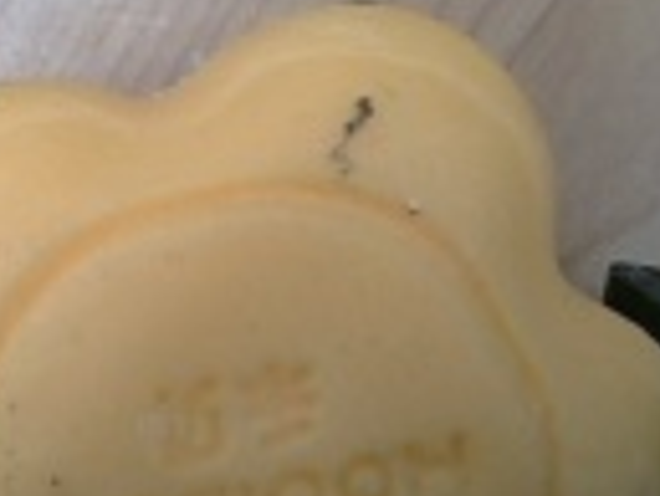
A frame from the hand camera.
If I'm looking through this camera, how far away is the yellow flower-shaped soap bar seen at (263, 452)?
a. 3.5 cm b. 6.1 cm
b
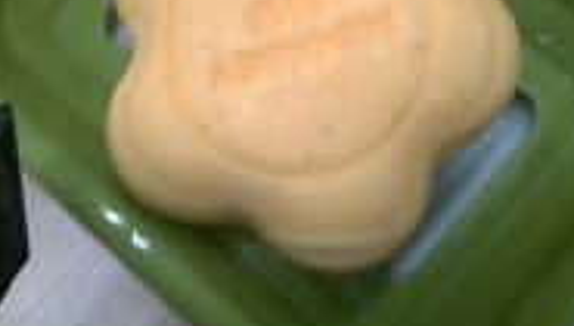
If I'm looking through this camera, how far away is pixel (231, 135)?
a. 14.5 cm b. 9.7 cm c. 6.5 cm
b
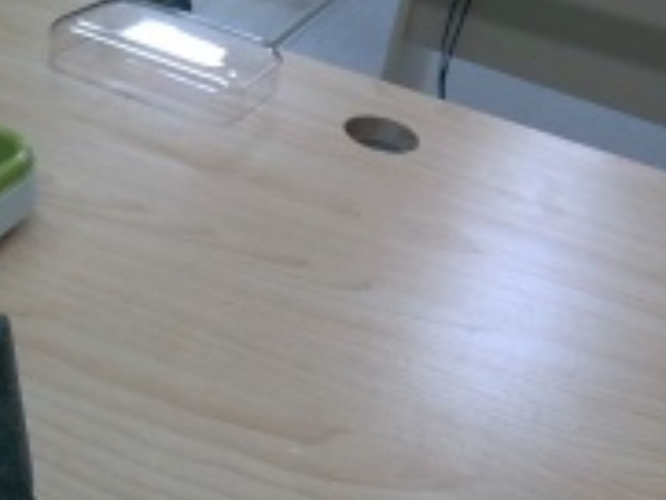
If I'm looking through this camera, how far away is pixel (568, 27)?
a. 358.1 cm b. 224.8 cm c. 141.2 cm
c
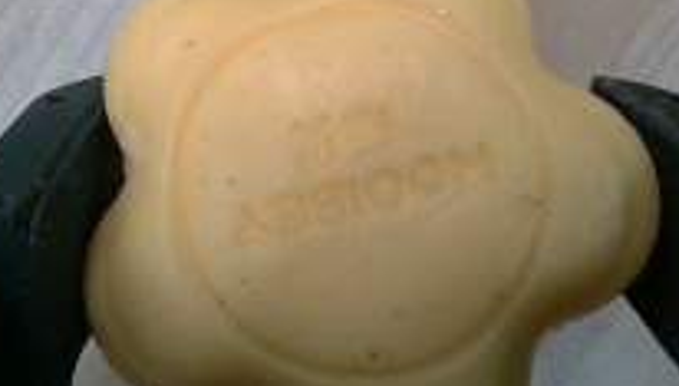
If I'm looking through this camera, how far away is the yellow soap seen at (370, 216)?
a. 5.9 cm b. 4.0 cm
a
